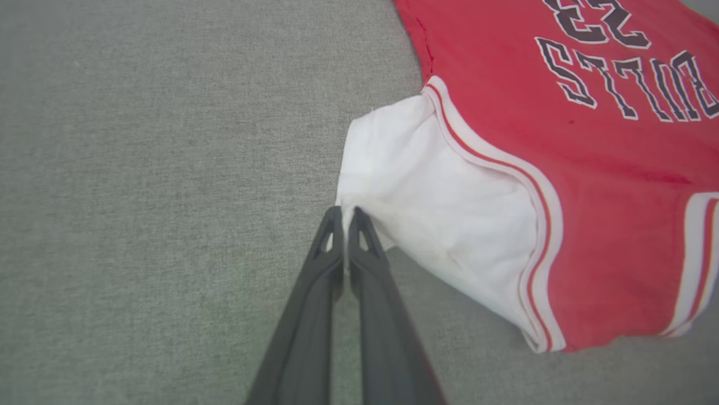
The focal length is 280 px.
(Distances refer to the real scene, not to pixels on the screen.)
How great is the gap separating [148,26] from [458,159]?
229 millimetres

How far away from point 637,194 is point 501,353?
0.115 metres

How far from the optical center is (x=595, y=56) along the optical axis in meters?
0.210

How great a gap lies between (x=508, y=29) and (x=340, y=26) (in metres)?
0.131

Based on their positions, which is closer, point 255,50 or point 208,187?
point 208,187

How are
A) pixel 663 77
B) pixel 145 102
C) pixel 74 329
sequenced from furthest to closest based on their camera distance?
1. pixel 663 77
2. pixel 145 102
3. pixel 74 329

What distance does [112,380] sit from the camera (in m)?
0.115

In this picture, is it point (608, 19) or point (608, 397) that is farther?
point (608, 19)

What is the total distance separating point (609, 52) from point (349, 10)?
0.699 feet

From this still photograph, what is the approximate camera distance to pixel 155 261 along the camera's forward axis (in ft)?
0.427

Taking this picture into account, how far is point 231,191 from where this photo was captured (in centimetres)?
14.3

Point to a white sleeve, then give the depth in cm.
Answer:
(419,185), 13.9 cm

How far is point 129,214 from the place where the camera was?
13.5 cm

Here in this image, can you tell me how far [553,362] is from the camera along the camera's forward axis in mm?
136

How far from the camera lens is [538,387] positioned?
133 mm

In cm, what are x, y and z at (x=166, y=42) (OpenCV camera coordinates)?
(-13.0, -10.8, 18.1)

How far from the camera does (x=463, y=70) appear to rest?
0.601 ft

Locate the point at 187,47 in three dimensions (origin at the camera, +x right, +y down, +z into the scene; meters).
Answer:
(-0.114, -0.103, 0.180)
